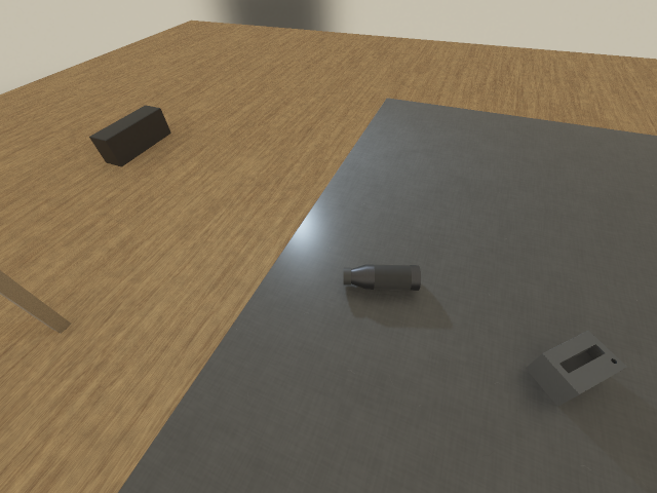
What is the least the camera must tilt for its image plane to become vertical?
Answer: 48°
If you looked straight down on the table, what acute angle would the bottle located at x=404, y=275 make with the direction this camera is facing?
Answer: 85°
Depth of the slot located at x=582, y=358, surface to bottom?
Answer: 24 millimetres
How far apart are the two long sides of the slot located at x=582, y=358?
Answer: 14 millimetres
